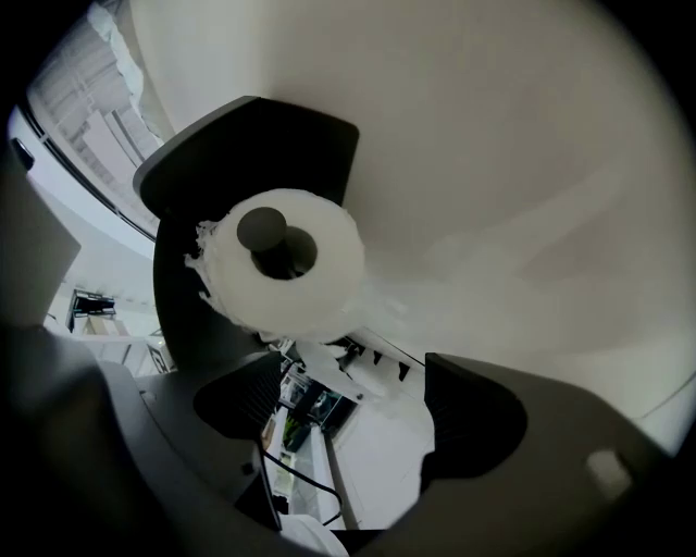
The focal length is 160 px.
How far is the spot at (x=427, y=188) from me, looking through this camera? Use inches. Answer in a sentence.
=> The spot at (x=427, y=188) is at a depth of 4.0 inches.
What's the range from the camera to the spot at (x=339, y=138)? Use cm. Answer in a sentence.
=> The distance between the lens and the spot at (x=339, y=138) is 10.6 centimetres.
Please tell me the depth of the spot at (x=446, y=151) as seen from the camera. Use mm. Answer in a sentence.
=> The z-distance from the camera to the spot at (x=446, y=151) is 76 millimetres.
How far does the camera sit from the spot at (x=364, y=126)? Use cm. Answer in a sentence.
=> The spot at (x=364, y=126) is at a depth of 8.9 centimetres.
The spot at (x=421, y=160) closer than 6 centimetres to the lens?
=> nope
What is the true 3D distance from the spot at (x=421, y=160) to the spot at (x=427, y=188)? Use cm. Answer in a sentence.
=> Between the spot at (x=421, y=160) and the spot at (x=427, y=188), the distance is 2.1 centimetres.
